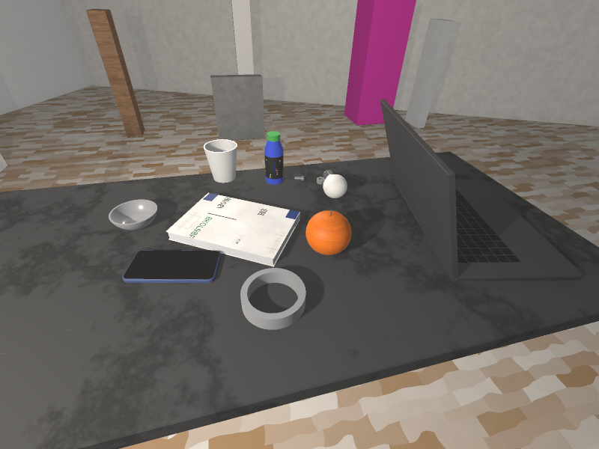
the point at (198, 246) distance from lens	21.4 inches
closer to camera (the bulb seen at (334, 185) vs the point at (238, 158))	the bulb seen at (334, 185)
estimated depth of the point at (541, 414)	36.5 inches
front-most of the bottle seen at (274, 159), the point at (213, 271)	the point at (213, 271)
